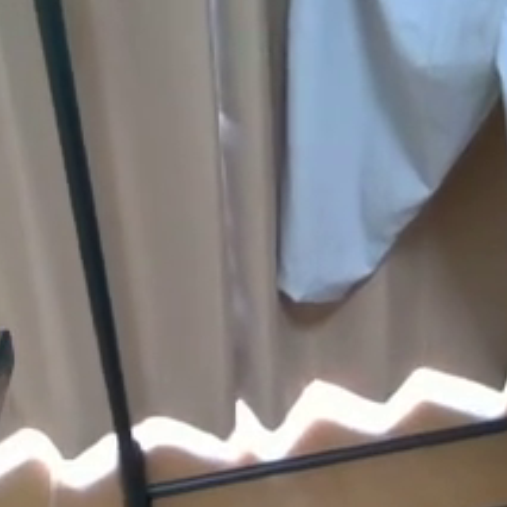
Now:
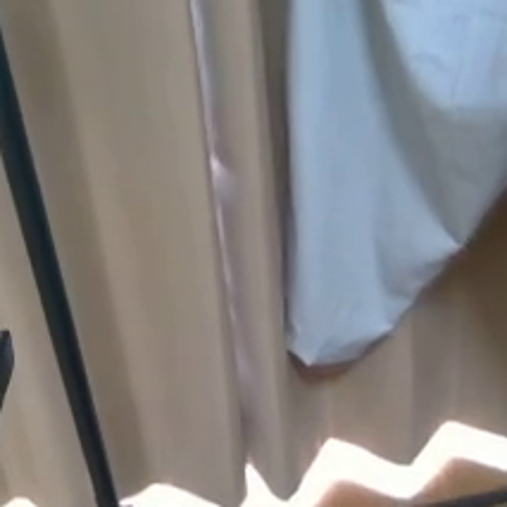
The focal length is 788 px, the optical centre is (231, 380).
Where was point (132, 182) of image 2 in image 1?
[147, 129]
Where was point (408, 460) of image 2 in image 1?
[383, 399]
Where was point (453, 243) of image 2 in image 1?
[426, 190]
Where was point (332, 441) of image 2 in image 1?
[315, 382]
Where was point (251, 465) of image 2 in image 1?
[241, 399]
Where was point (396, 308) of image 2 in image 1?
[375, 252]
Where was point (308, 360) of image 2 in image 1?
[296, 297]
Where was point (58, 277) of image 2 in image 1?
[90, 198]
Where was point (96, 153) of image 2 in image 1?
[117, 103]
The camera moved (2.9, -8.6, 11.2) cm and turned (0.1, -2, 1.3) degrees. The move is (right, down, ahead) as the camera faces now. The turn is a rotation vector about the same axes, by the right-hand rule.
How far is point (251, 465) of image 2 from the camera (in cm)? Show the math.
Match in image 1: (241, 399)
Lens distortion: small
Without the rotation = (241, 399) rotated by (-0.1, 2, -1.3) degrees = (269, 400)
Disparity in y = 400 - 465 = -65 px
Pixels from centre = 400 - 380 = 20 px
Depth = (focal length · move down - pixels from centre · move ahead) / disparity = (788 · (-8.6) - 20 · 11.2) / (-65) = (-6776.8 - 224) / (-65) = -7000.8 / (-65) = 107.7 cm
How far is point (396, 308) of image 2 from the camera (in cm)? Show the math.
Match in image 1: (375, 252)
Lens distortion: small
Without the rotation = (375, 252) rotated by (-0.1, 2, -1.3) degrees = (401, 249)
Disparity in y = 249 - 308 = -59 px
Pixels from centre = 249 - 380 = -131 px
Depth = (focal length · move down - pixels from centre · move ahead) / disparity = (788 · (-8.6) - (-131) · 11.2) / (-59) = (-6776.8 - (-1467.2)) / (-59) = -5309.6 / (-59) = 90.0 cm
